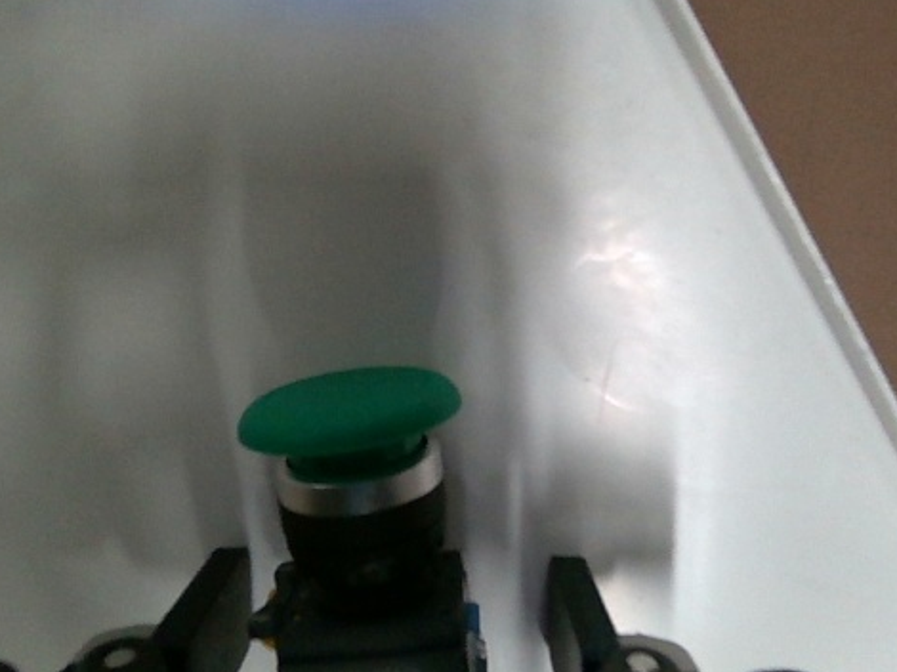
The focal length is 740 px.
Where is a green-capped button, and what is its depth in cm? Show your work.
Pixel: (354, 424)
Endpoints: (242, 442), (457, 409)
Span in pixels = sqrt((457 - 242)**2 + (442 - 409)**2) = 218 px
True span ~ 3.7 cm
Depth = focal length * true span / span in pixels = 740 * 3.7 / 218 = 12.6 cm
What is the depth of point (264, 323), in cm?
16.1
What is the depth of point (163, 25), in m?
0.154
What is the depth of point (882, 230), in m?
0.204
